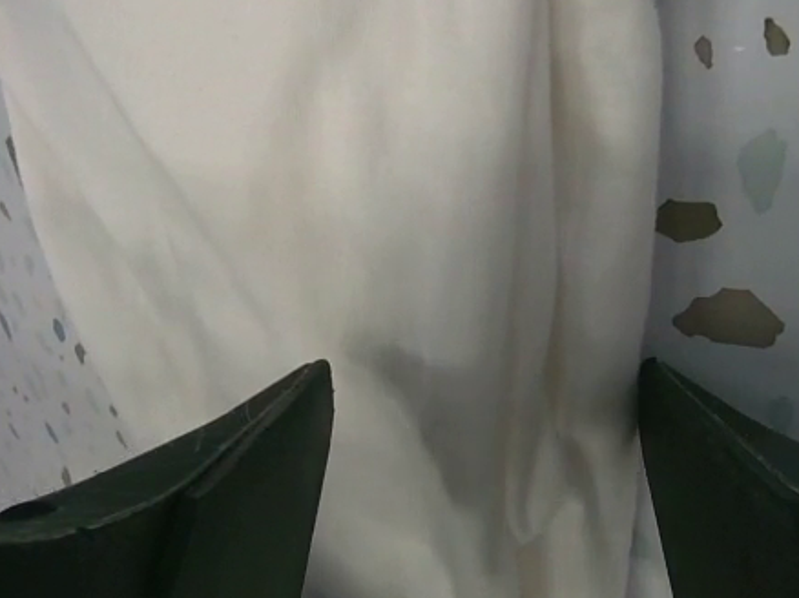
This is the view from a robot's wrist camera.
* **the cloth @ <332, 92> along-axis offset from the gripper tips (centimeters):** 4.0
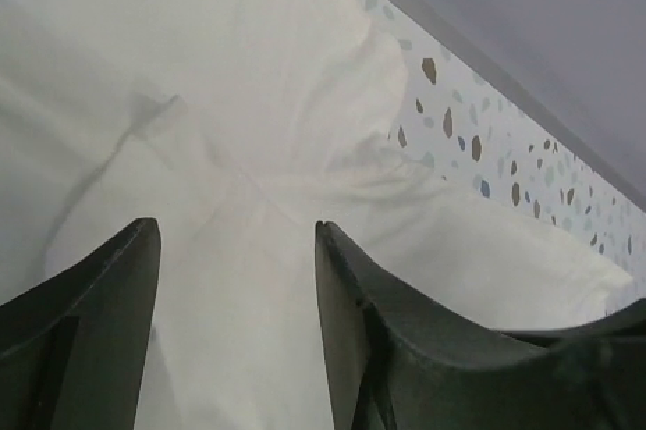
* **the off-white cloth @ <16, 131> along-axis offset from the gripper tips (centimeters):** 4.9
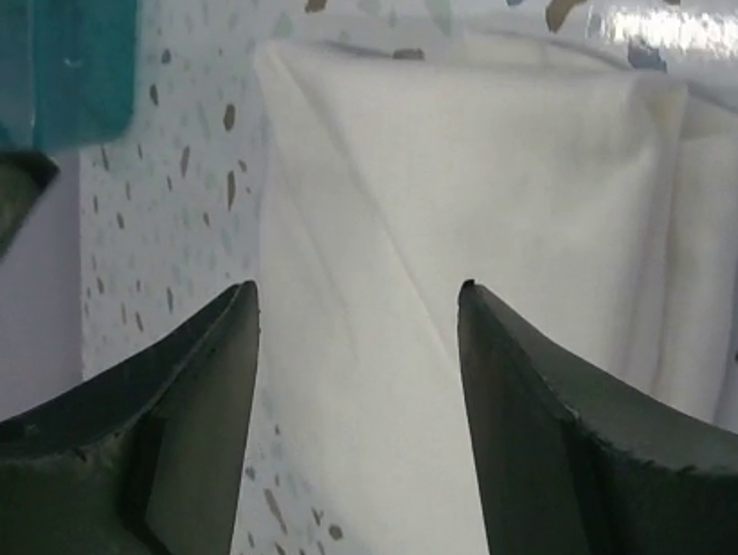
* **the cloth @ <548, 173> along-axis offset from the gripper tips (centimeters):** 5.3
